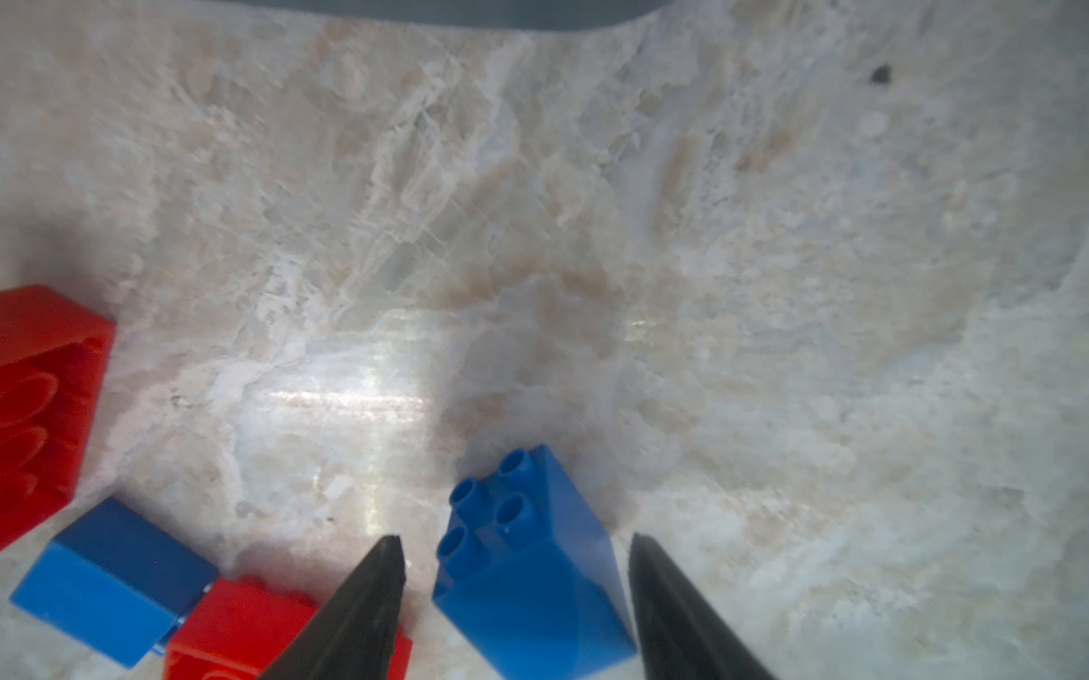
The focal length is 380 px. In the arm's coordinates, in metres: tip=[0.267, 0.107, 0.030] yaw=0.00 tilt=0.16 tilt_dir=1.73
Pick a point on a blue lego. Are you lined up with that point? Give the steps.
Blue lego: pixel (115, 584)
Where the gripper would land: (512, 558)
Gap right in the picture ~ -0.114 m
Gap up in the picture ~ -0.019 m
Picture right, in the arm's axes = (cos(yaw), sin(yaw)) = (cos(0.00), sin(0.00)) = (1.000, 0.000)
Picture up, in the arm's axes = (-sin(yaw), cos(yaw)) = (0.000, 1.000)
Move = gap right * picture right + gap up * picture up = -0.114 * (1.000, 0.000) + (-0.019) * (0.000, 1.000) = (-0.114, -0.019) m
Goal = tip + move = (0.267, 0.107) + (-0.114, -0.019) = (0.153, 0.088) m
Distance to move = sqrt((-0.114)**2 + (-0.019)**2) = 0.116 m
Lined up (within 0.02 m)? 0.116 >= 0.02, so no
